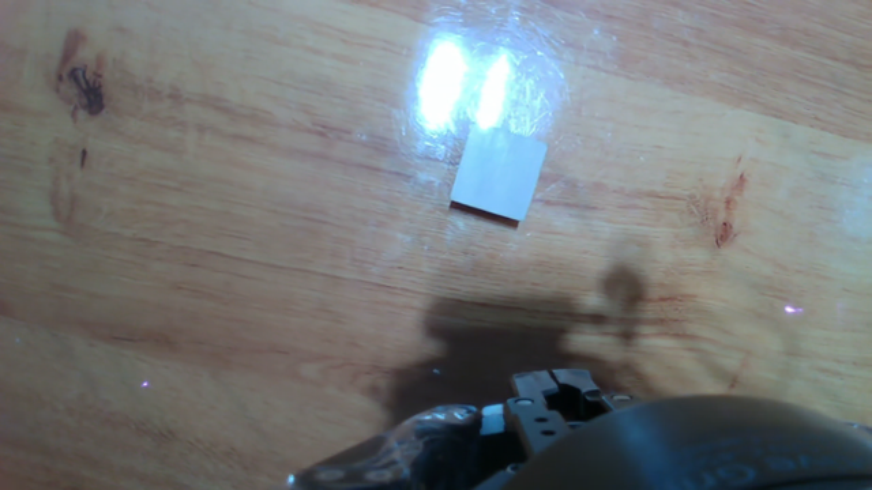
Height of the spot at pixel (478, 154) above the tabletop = 4.4 centimeters
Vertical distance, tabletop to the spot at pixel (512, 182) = 4.5 centimeters
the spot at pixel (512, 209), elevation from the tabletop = 4.5 centimeters
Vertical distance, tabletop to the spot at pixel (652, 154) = 0.0 centimeters
